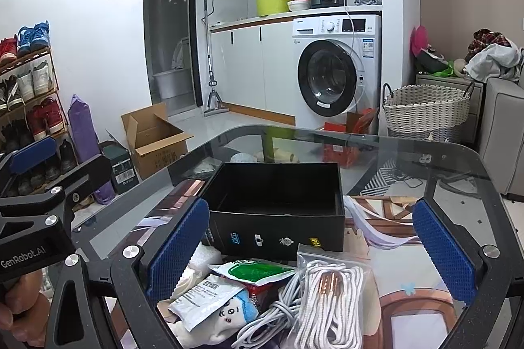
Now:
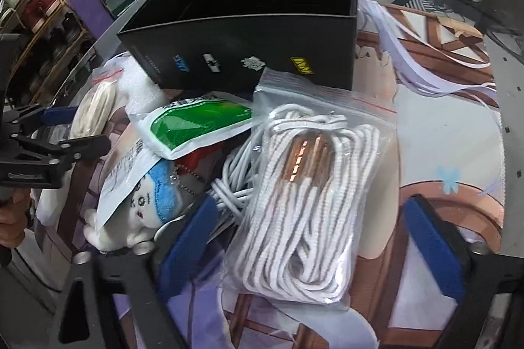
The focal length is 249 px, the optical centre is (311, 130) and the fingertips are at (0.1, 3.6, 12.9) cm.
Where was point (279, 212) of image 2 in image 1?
[320, 308]
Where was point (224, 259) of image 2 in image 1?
out of view
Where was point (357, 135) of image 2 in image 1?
[352, 271]
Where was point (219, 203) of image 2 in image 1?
[279, 313]
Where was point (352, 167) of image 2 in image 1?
[352, 285]
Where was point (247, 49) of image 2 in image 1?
[283, 233]
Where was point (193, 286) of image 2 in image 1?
out of view
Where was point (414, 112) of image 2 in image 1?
[381, 259]
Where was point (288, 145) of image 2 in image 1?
[319, 277]
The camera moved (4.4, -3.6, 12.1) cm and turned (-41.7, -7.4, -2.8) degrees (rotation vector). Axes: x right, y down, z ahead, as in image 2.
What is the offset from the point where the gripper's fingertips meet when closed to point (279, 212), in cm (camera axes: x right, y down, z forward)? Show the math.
Same point in image 1: (320, 308)
Lens distortion: too large to triangulate
Depth by eye ≈ 10.8 cm
Right of the camera = (x − centre x) × depth ÷ focal length = (279 − 311) × 10.8 ÷ 249 = -1.4 cm
Down from the camera = (y − centre y) × depth ÷ focal length = (212 − 130) × 10.8 ÷ 249 = 3.6 cm
From the fingertips = (right, down, depth) − fingertips = (-1.4, 3.6, 10.8) − (0.1, 3.6, 12.9) = (-1.5, 0.0, -2.1) cm
Between the fingers? yes
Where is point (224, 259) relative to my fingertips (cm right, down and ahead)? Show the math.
Same point in image 1: out of view, so can't triangulate
Depth by eye ≈ 12.8 cm
Right of the camera ≈ -5.2 cm
Down from the camera ≈ 7.8 cm
From the fingertips = (right, down, depth) − fingertips = (-5.2, 7.8, 12.8) − (0.1, 3.6, 12.9) = (-5.3, 4.2, -0.1) cm
Between the fingers? no
